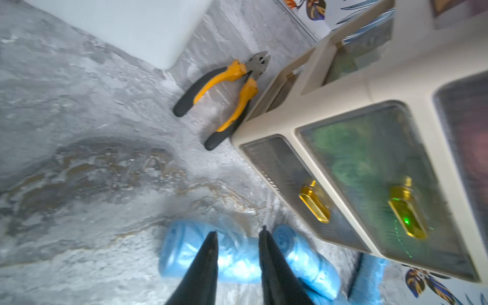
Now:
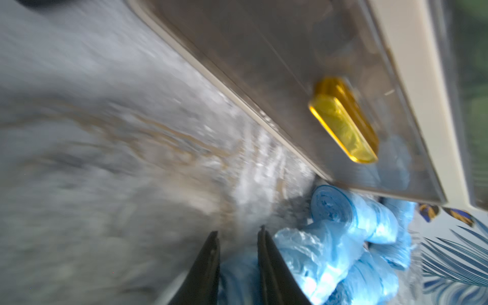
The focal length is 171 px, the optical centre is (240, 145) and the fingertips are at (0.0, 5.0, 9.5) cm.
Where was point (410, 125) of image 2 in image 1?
[339, 211]
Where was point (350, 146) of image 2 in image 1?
[317, 214]
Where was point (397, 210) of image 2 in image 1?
[370, 269]
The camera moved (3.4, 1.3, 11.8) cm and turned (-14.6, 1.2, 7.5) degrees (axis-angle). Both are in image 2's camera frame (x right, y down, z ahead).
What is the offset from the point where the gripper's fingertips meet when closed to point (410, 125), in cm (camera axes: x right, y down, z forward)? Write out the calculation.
Same point in image 1: (339, 211)
Lens distortion: small
With the camera's turn undone = (339, 211) rotated by (14.6, -1.2, -7.5) degrees = (334, 152)
Shift in x = 334 - 410 = -76 px
Pixels from centre = 334 - 240 = 94 px
Depth = (focal length * move right - pixels from centre * move ahead) / shift = (171 * 3.4 - 94 * 11.8) / (-76) = (581.4 - 1109.2) / (-76) = -527.8 / (-76) = 6.9 cm
Right of the camera = (x - centre x) * depth / focal length = (410 - 240) * 6.9 / 171 = 6.9 cm
Down from the camera = (y - centre y) * depth / focal length = (125 - 145) * 6.9 / 171 = -0.8 cm
From the fingertips = (right, down, depth) - fingertips = (6.9, -0.8, 6.9) - (0.0, 5.0, 9.5) = (6.9, -5.8, -2.6) cm
Is that point where the fingertips would close? no
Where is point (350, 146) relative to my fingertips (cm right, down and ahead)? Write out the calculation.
Same point in image 1: (317, 214)
Lens distortion: small
With the camera's turn undone = (317, 214) rotated by (14.6, -1.2, -7.5) degrees = (313, 157)
Shift in x = 313 - 350 = -37 px
Pixels from centre = 313 - 240 = 73 px
Depth = (focal length * move right - pixels from centre * move ahead) / shift = (171 * 3.4 - 73 * 11.8) / (-37) = (581.4 - 861.4) / (-37) = -280 / (-37) = 7.6 cm
Right of the camera = (x - centre x) * depth / focal length = (350 - 240) * 7.6 / 171 = 4.9 cm
Down from the camera = (y - centre y) * depth / focal length = (146 - 145) * 7.6 / 171 = 0.0 cm
From the fingertips = (right, down, depth) - fingertips = (4.9, 0.0, 7.6) - (0.0, 5.0, 9.5) = (4.9, -5.0, -1.9) cm
Is that point where the fingertips would close? no
